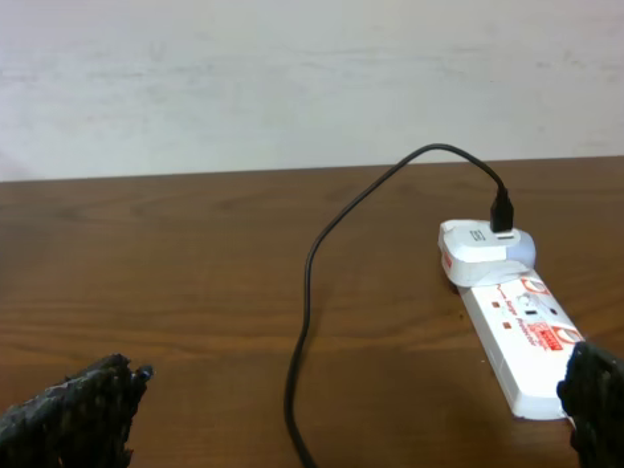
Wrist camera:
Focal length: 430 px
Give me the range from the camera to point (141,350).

About 34.1 cm.

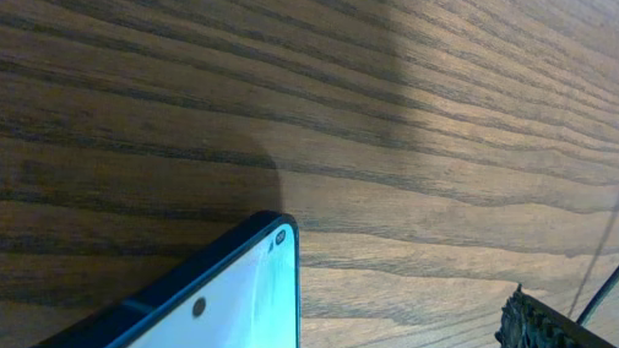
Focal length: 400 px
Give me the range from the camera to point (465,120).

About 14.5 cm.

